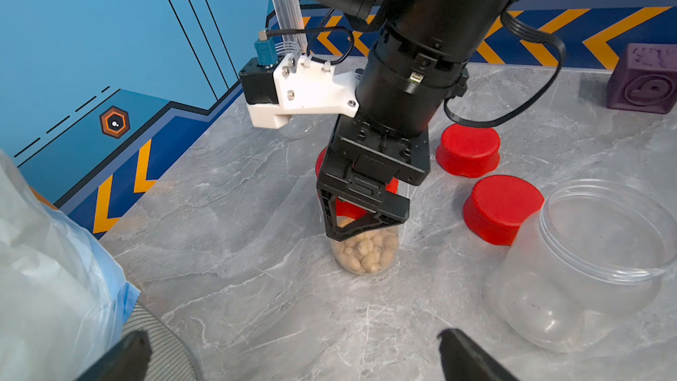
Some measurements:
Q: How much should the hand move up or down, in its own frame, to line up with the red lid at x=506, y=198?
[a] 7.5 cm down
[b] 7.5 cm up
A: a
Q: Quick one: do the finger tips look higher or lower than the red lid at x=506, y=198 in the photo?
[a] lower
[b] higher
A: a
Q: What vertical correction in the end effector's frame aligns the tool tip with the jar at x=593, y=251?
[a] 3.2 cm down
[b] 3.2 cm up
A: a
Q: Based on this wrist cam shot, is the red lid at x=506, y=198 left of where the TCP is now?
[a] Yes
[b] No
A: b
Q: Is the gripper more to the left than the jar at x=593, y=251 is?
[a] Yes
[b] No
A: a
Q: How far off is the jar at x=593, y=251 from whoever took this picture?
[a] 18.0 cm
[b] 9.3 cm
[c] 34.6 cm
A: a
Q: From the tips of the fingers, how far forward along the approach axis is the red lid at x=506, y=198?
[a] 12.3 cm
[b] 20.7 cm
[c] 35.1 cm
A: b
